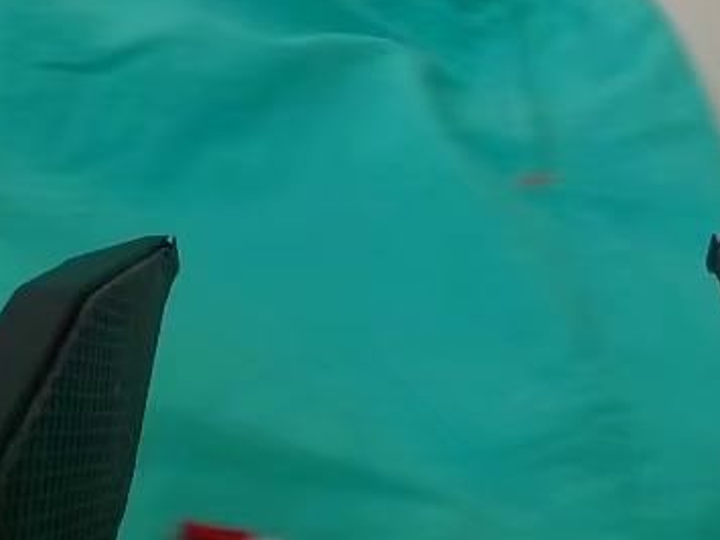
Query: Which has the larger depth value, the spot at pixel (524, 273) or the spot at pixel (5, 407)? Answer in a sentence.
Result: Between the spot at pixel (524, 273) and the spot at pixel (5, 407), the object deeper in the scene is the spot at pixel (524, 273).
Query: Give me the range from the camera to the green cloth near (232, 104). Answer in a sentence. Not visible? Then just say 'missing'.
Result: The depth of the green cloth near (232, 104) is 8.0 in.
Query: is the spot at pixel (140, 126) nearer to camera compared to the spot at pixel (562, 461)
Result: No.
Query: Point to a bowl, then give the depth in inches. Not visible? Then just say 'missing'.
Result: missing
